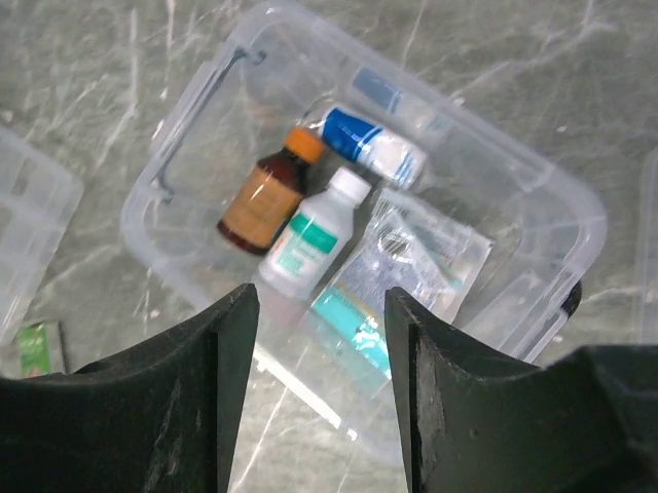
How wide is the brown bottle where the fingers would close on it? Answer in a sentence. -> I'd say 1.6 inches.
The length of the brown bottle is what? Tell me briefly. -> Estimated 3.9 inches.
